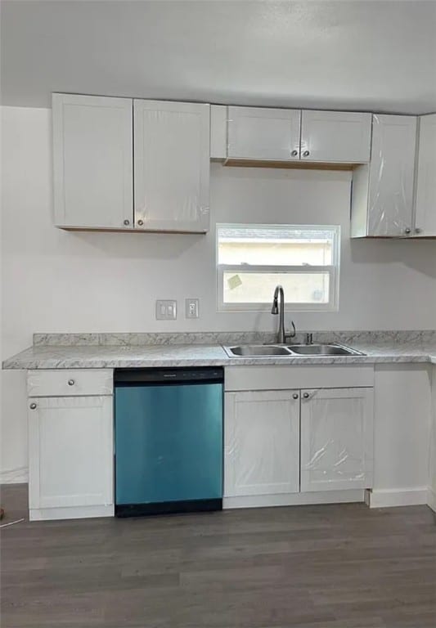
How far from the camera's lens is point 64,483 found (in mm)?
2488

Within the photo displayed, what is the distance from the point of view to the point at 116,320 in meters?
3.00

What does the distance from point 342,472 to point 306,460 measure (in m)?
0.23

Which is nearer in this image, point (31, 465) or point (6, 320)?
point (31, 465)

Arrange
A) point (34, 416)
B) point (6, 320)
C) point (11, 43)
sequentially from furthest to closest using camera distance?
point (6, 320) > point (34, 416) > point (11, 43)

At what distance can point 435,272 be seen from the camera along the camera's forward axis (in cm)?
323

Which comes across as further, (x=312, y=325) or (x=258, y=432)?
(x=312, y=325)

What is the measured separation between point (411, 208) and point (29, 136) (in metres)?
2.46

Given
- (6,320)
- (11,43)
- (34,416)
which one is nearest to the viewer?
(11,43)

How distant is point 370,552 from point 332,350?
1.21 meters

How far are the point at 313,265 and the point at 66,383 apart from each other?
1.81m

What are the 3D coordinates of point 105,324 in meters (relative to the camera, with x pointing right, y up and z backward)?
(-0.75, -0.07, -2.99)

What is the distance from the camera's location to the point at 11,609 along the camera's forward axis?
1836mm

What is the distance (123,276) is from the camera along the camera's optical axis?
2984 millimetres

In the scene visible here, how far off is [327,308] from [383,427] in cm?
89

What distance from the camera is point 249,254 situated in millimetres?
3135

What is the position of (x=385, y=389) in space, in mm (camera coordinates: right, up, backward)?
(996, -449, -2684)

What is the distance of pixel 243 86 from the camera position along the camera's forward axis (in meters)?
2.45

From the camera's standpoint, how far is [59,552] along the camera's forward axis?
7.30 feet

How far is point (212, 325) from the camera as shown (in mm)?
3088

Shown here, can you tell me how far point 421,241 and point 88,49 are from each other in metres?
2.42

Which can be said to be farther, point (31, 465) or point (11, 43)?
point (31, 465)

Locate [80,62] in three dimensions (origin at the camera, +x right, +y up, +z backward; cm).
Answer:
(-67, 123, -220)
